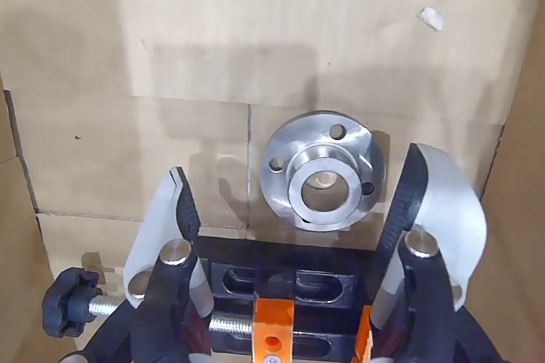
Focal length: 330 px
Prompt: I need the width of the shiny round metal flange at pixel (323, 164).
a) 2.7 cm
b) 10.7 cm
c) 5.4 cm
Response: c

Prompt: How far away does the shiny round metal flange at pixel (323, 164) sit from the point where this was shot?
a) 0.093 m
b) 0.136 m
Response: b

